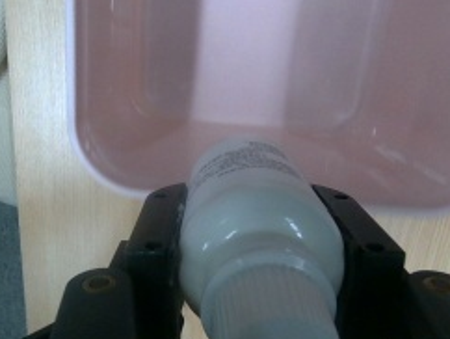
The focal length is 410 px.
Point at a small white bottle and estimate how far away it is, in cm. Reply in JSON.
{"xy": [263, 243], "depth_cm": 7.2}
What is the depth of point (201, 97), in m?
0.25
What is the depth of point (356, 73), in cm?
25.0
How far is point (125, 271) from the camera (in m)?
0.08
